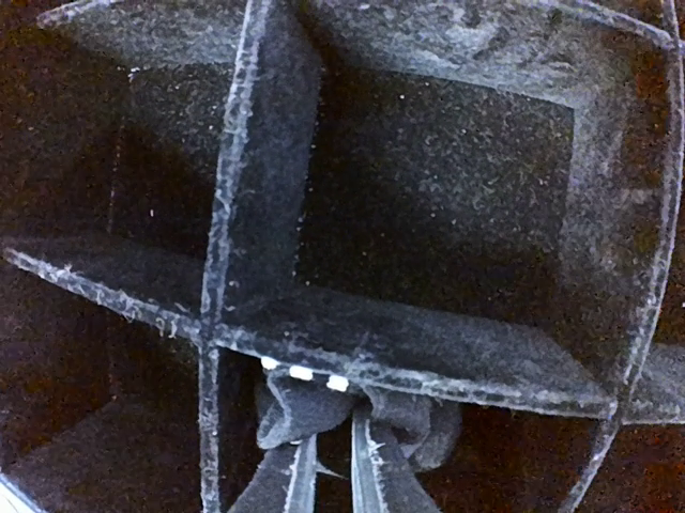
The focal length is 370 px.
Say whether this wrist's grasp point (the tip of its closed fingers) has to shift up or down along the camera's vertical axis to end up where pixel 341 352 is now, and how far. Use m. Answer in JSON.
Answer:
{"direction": "up", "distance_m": 0.034}

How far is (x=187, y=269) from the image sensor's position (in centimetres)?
10.9

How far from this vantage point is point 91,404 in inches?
5.08

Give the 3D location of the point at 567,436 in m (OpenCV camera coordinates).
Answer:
(0.059, 0.045, 0.071)

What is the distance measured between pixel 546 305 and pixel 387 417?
0.066 meters

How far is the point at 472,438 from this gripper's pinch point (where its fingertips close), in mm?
55

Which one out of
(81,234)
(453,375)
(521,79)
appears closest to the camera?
(453,375)

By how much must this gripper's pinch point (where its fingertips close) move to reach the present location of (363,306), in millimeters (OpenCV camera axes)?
(8, -38, 10)

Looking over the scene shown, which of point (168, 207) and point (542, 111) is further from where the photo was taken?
point (168, 207)

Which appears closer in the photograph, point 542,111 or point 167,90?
point 542,111

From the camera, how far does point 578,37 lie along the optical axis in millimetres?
56

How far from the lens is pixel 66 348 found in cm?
11.5

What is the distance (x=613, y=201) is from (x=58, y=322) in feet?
0.588

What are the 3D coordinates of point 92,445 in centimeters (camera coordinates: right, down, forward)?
(-9.6, 7.6, 11.1)

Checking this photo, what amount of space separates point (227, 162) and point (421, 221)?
0.064m

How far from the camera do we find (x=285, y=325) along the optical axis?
7.7 centimetres

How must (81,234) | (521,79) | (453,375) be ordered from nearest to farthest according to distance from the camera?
(453,375) < (521,79) < (81,234)

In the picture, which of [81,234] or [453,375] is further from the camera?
[81,234]

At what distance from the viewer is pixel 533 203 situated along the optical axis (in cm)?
10.1

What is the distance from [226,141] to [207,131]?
6.4cm

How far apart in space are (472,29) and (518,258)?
2.68 inches

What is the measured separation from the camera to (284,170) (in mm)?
91

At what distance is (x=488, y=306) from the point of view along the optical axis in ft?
0.352

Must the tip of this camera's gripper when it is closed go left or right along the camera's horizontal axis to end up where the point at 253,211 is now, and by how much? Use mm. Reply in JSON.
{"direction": "left", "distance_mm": 17}

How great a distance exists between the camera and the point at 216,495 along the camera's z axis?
0.076 m

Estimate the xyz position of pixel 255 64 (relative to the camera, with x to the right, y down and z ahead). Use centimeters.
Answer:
(-1.5, -3.7, 6.3)

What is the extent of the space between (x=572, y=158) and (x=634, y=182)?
38 millimetres
